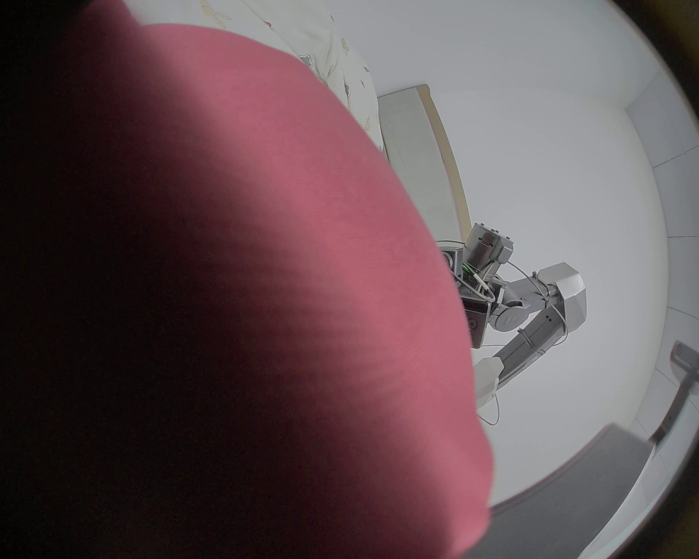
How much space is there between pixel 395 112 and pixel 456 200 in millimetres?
676

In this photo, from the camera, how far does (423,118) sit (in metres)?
0.856

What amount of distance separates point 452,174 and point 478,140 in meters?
0.402

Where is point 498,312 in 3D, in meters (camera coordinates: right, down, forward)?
(0.218, 0.046, 0.231)

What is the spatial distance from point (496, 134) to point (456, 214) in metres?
0.709

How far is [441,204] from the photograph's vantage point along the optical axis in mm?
902

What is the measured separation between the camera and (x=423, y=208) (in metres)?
0.941

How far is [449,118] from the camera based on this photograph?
0.917 m

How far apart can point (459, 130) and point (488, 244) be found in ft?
4.213

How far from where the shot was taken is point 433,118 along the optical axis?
0.853 meters

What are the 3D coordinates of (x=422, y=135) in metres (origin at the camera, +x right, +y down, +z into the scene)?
(0.422, -0.834, 0.878)

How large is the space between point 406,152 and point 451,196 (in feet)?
1.197

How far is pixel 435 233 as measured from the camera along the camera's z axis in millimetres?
931

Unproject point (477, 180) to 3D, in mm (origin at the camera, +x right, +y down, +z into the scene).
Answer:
(770, -602, 920)

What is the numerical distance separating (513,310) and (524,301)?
37 millimetres

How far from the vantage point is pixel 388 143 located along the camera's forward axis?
0.962 metres

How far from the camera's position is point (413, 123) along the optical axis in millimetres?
883

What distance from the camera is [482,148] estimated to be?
2.881 feet
